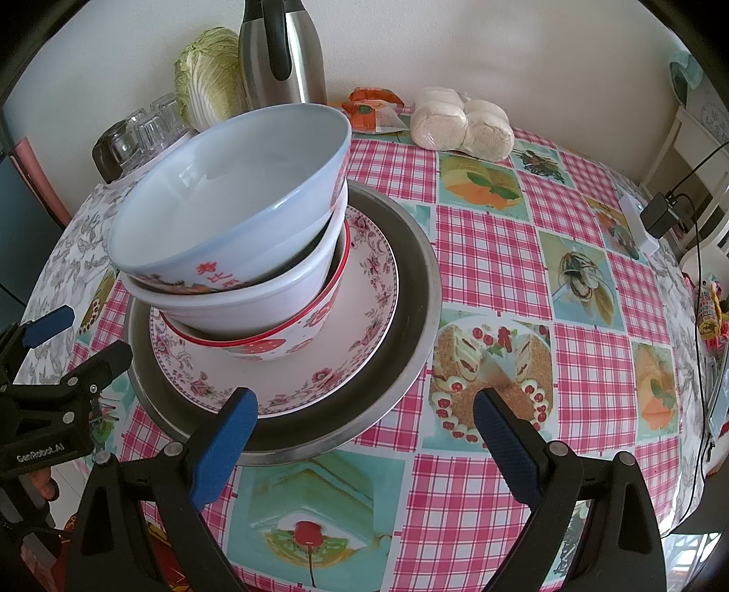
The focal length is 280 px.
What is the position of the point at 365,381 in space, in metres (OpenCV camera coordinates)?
(0.001, 0.035, 0.141)

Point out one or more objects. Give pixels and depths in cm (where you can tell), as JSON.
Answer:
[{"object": "steel plate", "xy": [419, 292], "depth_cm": 16.6}, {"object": "strawberry bowl", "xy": [292, 342]}, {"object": "pale blue bowl", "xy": [237, 191], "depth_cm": 12.5}, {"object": "floral plate", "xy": [369, 319], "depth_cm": 17.6}, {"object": "orange packet", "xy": [372, 107], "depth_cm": 31.7}, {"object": "steel thermos jug", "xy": [283, 50]}]

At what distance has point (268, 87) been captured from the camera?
27.8cm

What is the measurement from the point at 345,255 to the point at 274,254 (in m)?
0.054

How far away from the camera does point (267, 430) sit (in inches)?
5.00

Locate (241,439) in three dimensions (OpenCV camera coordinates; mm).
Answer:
(-43, 45, 86)

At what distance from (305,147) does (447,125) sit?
27.3 cm

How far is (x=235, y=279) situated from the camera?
0.080 metres

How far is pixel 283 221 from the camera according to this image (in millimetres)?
72

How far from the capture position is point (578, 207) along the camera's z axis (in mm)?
288

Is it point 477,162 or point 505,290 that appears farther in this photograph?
point 477,162

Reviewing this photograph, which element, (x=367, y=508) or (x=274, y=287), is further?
(x=367, y=508)

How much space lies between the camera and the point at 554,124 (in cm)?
37.2

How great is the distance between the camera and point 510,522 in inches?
5.61

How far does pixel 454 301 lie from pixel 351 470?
0.512 feet

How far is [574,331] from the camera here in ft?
0.695

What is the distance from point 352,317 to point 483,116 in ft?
1.034

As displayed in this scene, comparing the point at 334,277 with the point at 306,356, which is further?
the point at 306,356
